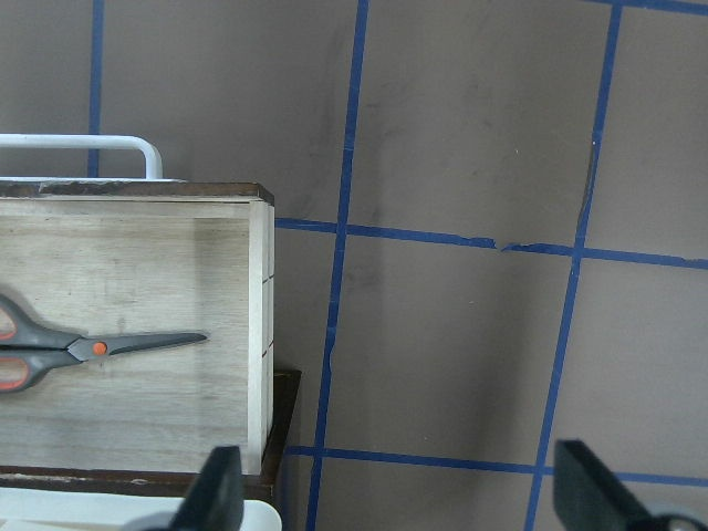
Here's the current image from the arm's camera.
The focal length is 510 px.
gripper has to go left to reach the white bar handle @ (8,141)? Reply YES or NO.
YES
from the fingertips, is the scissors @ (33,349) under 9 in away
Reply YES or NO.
NO
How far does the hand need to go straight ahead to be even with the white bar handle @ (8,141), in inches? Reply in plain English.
Roughly 8.3 in.
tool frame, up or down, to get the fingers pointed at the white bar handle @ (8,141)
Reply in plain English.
Shift up.
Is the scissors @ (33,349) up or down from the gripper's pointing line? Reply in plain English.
Move down.
